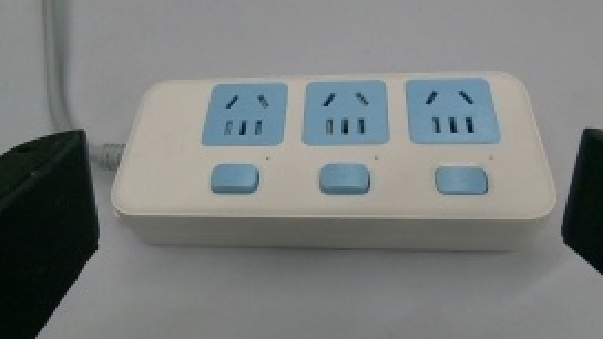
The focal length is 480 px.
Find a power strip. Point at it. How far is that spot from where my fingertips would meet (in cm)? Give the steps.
Where the fingertips would meet: pixel (338, 148), depth ≈ 11.2 cm
Power strip: pixel (358, 160), depth ≈ 18.3 cm
Ahead = object depth − fingertip depth = 18.3 − 11.2 = 7.1 cm
Right of the fingertips ≈ 1.4 cm
Down from the fingertips ≈ 0.6 cm
Total distance = √(ahead² + right² + down²) = √(7.1² + 1.4² + 0.6²) = 7.3 cm
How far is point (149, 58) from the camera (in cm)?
27.7
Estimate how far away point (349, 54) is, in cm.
25.9
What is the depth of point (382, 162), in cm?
18.1
